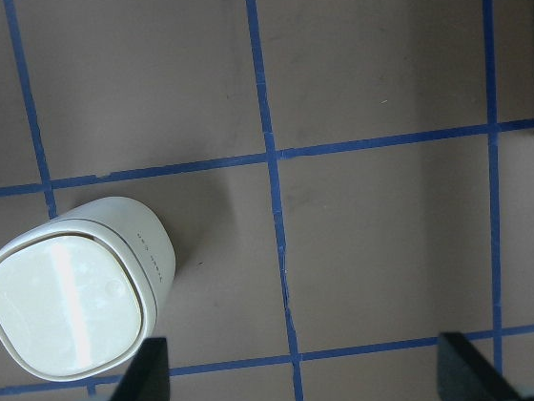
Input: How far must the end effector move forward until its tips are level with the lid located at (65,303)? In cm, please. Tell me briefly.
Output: Roughly 19.2 cm ahead of the tips.
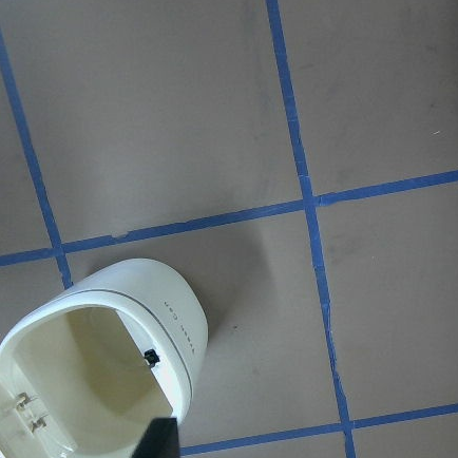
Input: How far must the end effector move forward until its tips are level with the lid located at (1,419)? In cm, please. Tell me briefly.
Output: Roughly 16.3 cm ahead of the tips.
